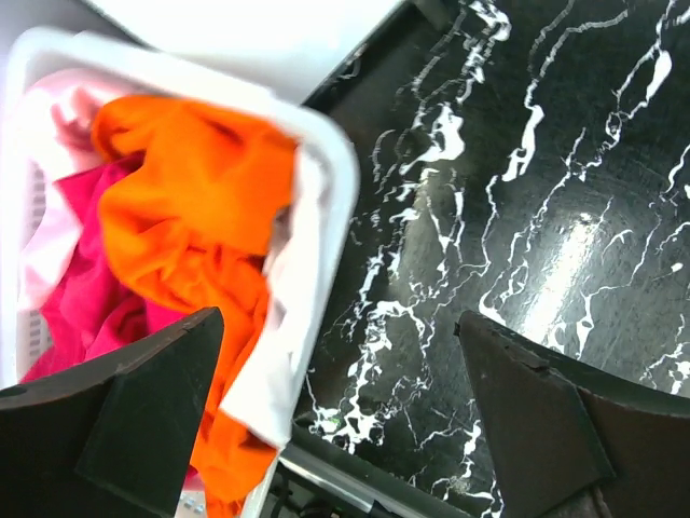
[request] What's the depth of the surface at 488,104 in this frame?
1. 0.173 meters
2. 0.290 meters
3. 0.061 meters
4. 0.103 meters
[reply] 2
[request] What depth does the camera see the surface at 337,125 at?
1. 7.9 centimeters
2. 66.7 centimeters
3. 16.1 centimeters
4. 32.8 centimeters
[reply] 4
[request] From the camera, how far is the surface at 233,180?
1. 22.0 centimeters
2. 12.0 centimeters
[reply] 1
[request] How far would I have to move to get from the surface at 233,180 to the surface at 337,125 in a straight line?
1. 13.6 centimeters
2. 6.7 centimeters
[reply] 1
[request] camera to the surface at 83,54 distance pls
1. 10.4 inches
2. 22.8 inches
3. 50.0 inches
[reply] 1
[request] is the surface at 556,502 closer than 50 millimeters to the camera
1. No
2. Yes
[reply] 1
